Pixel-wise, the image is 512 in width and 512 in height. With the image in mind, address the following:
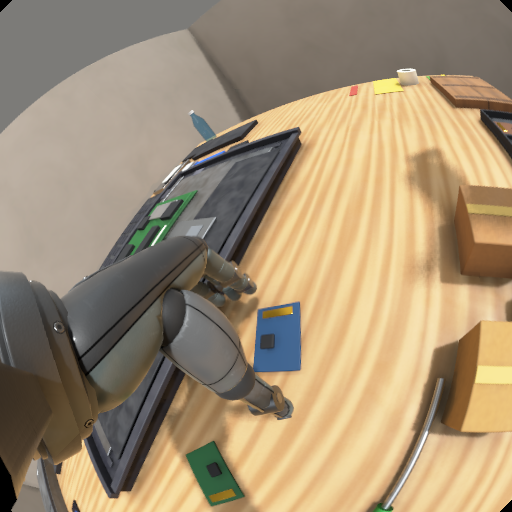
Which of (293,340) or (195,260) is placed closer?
(195,260)

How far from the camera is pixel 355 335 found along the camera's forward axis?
0.586ft

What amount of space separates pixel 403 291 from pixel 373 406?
113mm

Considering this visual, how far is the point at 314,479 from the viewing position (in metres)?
0.108

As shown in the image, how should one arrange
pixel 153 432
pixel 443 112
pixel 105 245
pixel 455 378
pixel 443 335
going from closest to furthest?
pixel 455 378 < pixel 443 335 < pixel 153 432 < pixel 443 112 < pixel 105 245

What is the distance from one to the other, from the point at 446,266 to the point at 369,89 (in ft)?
2.389

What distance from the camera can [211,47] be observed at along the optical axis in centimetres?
117.5

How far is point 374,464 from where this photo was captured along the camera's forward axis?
0.309 ft

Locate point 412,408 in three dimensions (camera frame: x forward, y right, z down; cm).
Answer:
(10.9, 12.9, 12.6)

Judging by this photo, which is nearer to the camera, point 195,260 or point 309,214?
point 195,260

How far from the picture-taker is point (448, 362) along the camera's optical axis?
11.2 cm

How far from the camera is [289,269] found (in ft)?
0.885

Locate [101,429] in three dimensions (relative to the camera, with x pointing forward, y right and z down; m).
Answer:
(0.212, -0.271, 0.305)

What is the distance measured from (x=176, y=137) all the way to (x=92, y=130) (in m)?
0.568

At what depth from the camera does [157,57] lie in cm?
93.2

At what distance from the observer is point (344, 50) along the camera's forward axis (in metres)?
0.901

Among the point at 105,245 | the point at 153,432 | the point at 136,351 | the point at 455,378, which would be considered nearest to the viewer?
the point at 136,351

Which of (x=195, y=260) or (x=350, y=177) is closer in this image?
(x=195, y=260)

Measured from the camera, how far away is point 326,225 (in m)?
0.279

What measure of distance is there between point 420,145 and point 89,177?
1308 millimetres

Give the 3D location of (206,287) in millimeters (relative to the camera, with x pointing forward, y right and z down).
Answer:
(221, -53, 33)

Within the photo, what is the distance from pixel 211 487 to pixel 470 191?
41.1 centimetres

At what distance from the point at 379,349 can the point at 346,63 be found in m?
1.773
